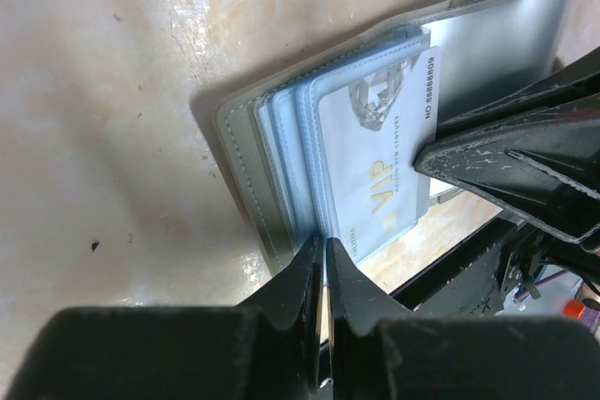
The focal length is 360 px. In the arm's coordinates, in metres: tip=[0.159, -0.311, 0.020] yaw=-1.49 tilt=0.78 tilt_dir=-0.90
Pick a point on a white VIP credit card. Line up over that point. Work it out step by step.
White VIP credit card: at (378, 112)
Where the gripper would land: (307, 237)
Offset right in the image ~ 0.019 m
Offset up in the image ~ 0.055 m
Image right, in the arm's axes = (cos(yaw), sin(yaw)) = (cos(-1.49), sin(-1.49)) = (0.081, -0.997)
Image up, in the arm's axes = (-sin(yaw), cos(yaw)) = (0.997, 0.081)
Move = offset right * image right + offset up * image up = 0.019 * (0.081, -0.997) + 0.055 * (0.997, 0.081) = (0.056, -0.014) m
Target = tip + move = (0.159, -0.311) + (0.056, -0.014) = (0.215, -0.325) m
Distance to move = sqrt(0.056**2 + (-0.014)**2) = 0.058 m
Lined up already (within 0.02 m)? 0.058 >= 0.02, so no
